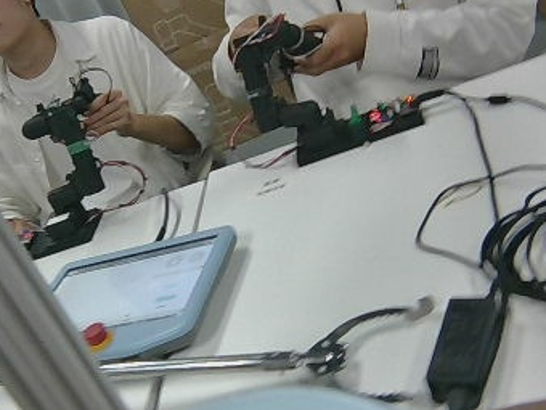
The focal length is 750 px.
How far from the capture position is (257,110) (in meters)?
1.150

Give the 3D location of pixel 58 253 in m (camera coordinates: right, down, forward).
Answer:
(-0.353, 0.079, 1.210)

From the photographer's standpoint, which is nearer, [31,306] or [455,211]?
[31,306]

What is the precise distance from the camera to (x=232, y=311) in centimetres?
90.4

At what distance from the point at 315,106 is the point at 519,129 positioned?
0.292 metres

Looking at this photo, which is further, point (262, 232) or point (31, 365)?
point (262, 232)

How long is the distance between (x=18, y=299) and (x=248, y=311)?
0.434 meters

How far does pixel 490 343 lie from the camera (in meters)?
0.682

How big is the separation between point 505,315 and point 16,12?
1167 mm

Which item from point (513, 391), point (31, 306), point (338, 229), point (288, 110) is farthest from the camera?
point (288, 110)

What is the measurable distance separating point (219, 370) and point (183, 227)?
14.69 inches

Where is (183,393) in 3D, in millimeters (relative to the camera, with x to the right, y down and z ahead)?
(-97, 205, 810)

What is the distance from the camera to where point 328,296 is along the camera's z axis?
33.76 inches

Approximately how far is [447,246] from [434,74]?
558mm

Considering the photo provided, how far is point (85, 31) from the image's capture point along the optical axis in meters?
1.587

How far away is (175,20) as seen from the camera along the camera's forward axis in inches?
112.80

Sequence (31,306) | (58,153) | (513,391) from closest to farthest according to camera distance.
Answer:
1. (31,306)
2. (513,391)
3. (58,153)

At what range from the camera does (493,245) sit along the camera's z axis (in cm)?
80.5

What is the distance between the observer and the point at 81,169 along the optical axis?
3.928 feet

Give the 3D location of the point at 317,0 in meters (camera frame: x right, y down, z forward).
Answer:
(0.082, -0.380, 1.397)

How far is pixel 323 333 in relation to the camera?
80.7 cm

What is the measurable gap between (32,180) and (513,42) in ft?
3.360

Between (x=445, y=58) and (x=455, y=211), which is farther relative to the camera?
(x=445, y=58)
